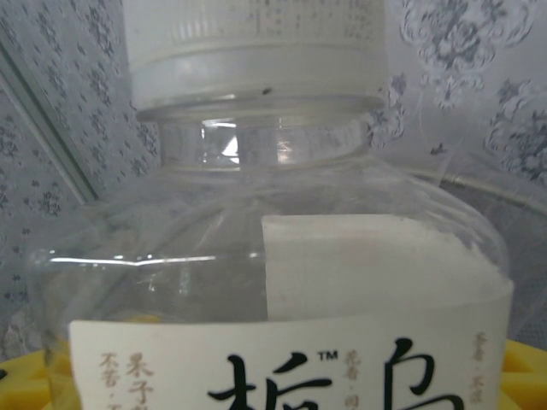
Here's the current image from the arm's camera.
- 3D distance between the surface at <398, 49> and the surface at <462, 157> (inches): 3
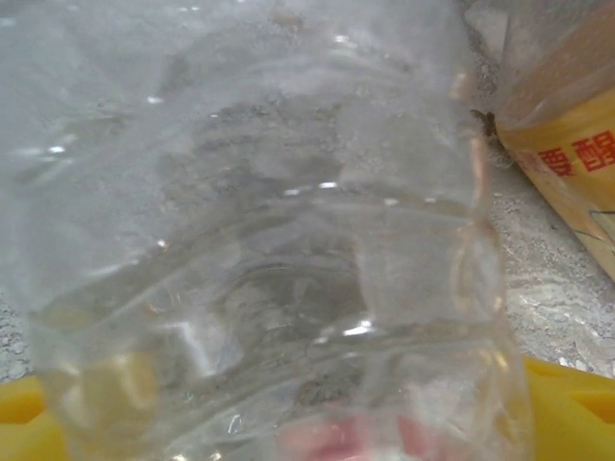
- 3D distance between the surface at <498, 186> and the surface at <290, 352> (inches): 3
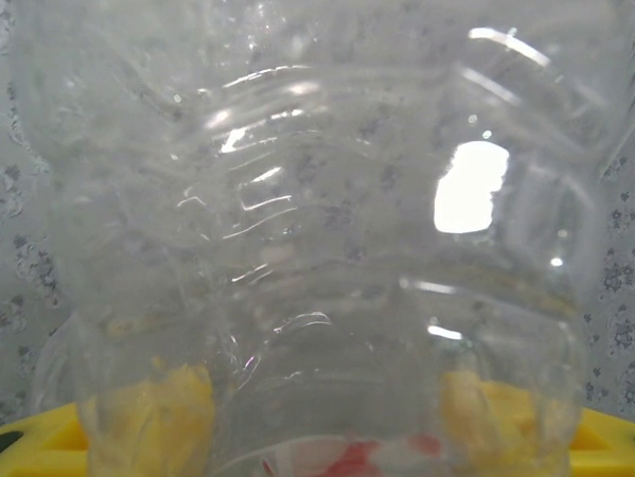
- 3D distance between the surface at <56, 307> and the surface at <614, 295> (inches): 30
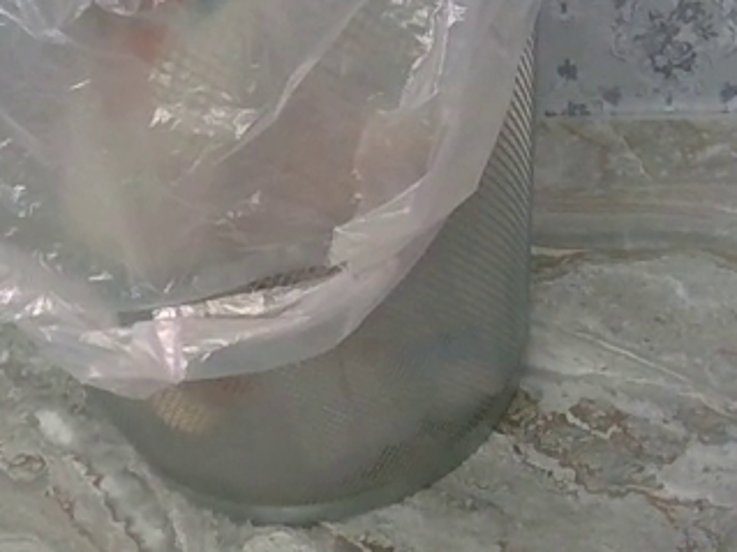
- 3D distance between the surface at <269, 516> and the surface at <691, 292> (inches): 9
